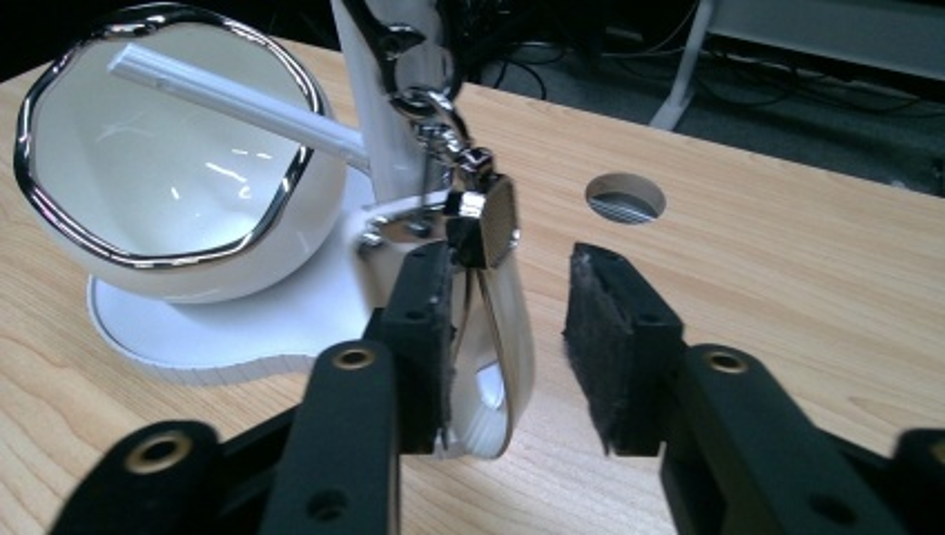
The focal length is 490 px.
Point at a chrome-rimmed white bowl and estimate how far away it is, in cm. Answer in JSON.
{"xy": [188, 203], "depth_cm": 25.5}
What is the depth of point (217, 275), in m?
0.20
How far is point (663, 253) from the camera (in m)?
0.27
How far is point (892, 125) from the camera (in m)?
1.41
